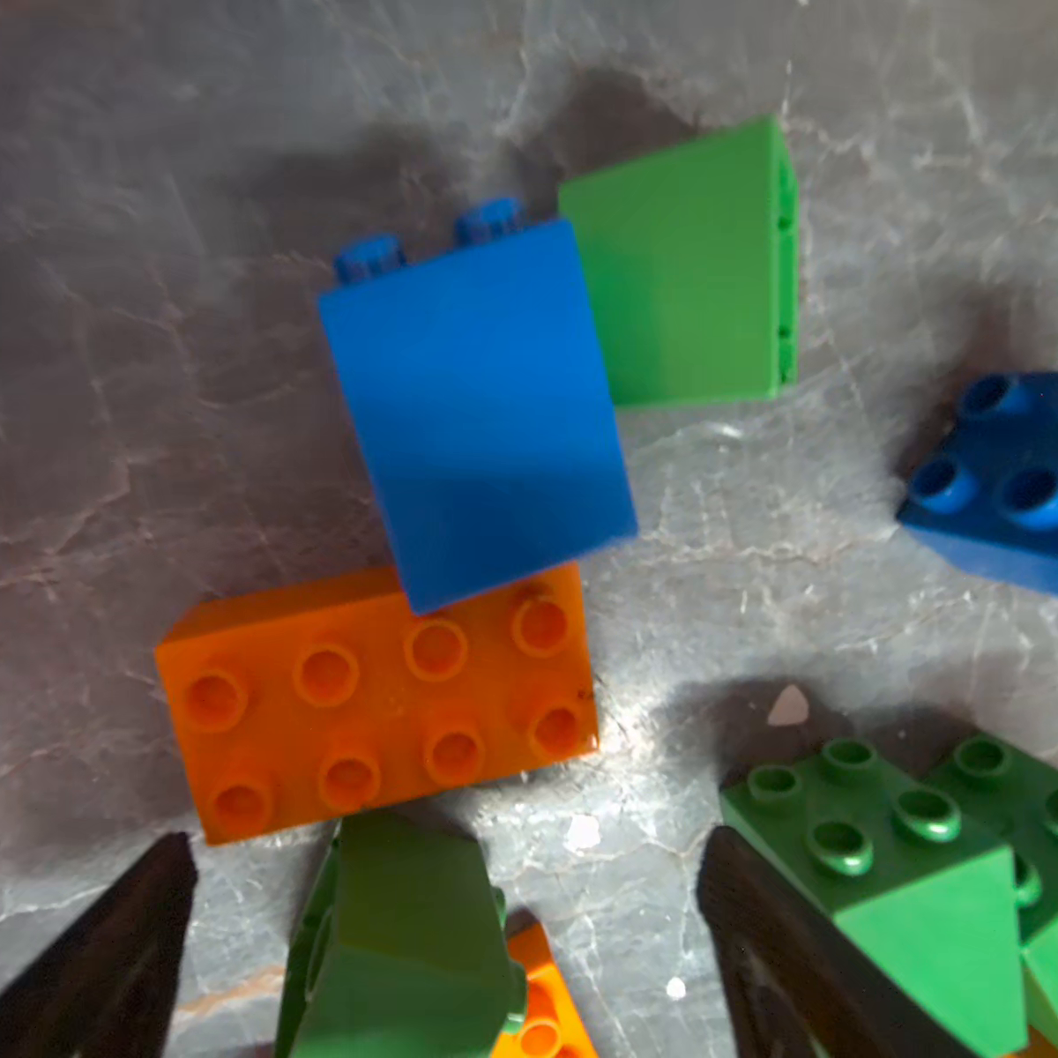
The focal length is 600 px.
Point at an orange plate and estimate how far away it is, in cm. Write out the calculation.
Pixel: (376, 697)
Opposite edges: (175, 733), (587, 636)
Span in pixels = sqrt((587 - 175)^2 + (733 - 636)^2) = 423 px
Physical span: about 6.3 cm
Distance = focal length * physical span / span in pixels = 600 * 6.3 / 423 = 8.9 cm
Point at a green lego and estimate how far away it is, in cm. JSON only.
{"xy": [403, 935], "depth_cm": 9.1}
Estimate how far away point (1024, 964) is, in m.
0.101
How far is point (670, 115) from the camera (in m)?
0.101
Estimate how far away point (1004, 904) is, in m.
0.097
